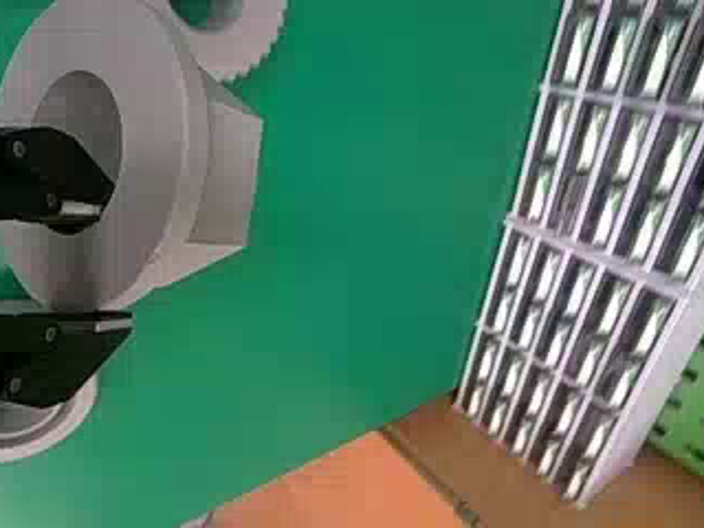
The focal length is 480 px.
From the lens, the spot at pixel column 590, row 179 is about 21 in away.
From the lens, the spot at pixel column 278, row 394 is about 20 in away.
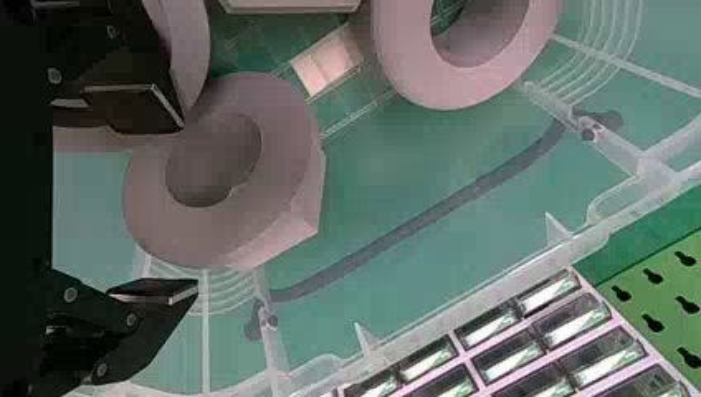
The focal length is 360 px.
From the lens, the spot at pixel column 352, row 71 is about 8 in away.
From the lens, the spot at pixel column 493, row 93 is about 7 in away.
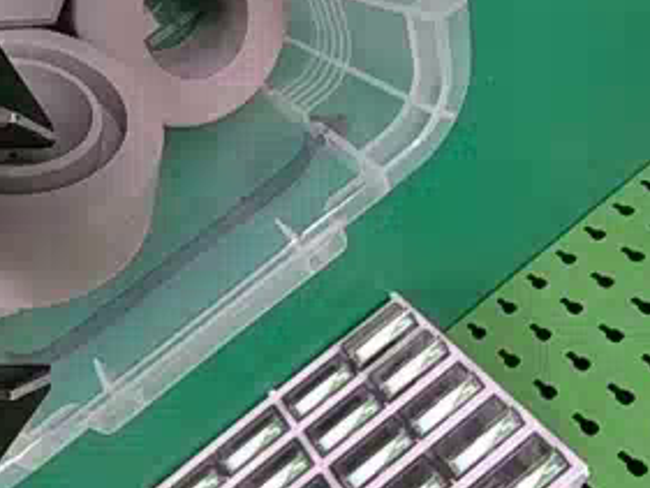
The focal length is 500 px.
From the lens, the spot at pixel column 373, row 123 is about 8 in away.
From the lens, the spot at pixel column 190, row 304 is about 8 in away.
